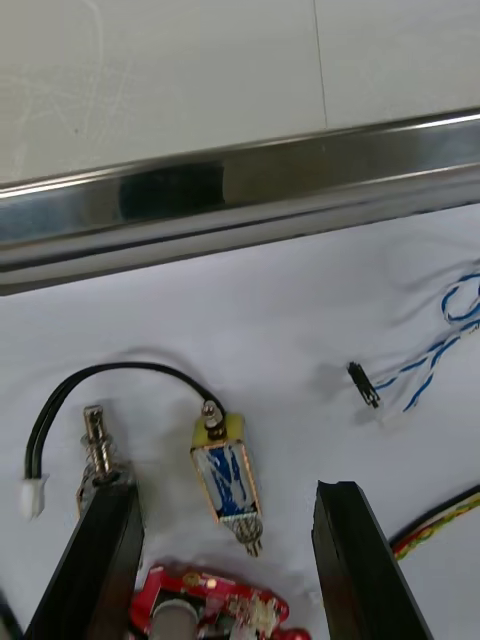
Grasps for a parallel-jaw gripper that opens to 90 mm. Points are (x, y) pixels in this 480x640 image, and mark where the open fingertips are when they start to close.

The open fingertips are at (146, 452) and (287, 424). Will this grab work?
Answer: Yes

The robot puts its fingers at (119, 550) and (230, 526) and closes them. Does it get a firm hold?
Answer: No

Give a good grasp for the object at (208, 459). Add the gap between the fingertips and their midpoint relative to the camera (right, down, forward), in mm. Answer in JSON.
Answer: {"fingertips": [[169, 492], [283, 461]], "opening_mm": 39, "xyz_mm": [-1, 55, 131]}

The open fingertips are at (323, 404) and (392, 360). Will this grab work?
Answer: Yes

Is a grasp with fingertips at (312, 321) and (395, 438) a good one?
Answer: Yes

